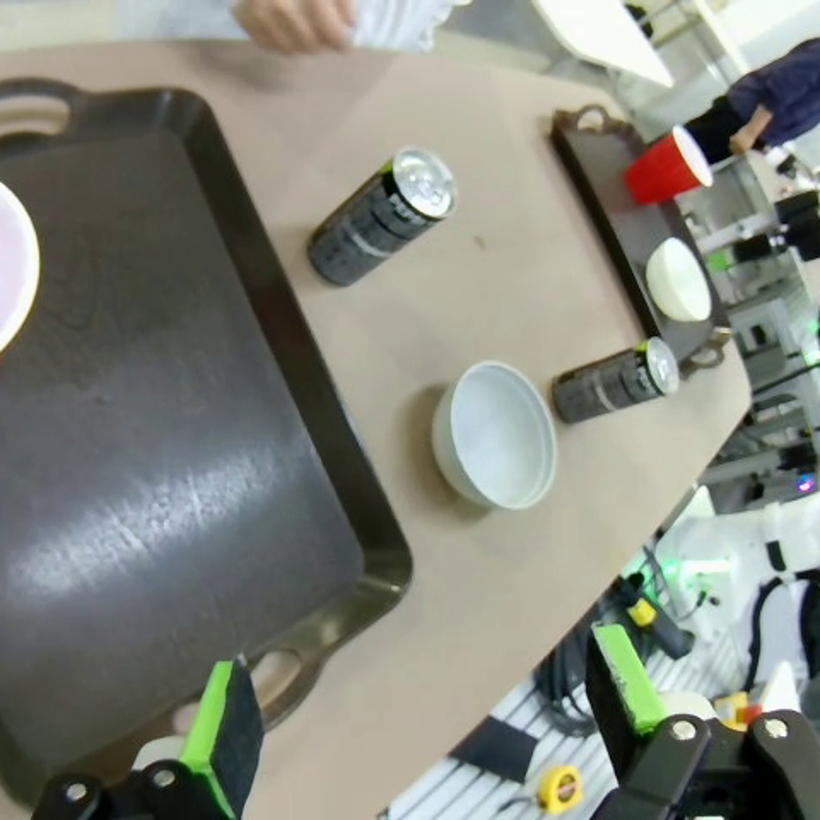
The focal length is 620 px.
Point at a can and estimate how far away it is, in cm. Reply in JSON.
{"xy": [409, 195], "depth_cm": 35.7}
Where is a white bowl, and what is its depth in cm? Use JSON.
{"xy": [496, 448], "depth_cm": 50.2}
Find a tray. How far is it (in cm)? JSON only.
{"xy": [154, 504], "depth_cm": 32.7}
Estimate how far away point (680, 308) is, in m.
0.719
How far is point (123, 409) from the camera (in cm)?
33.0
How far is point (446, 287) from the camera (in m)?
0.527
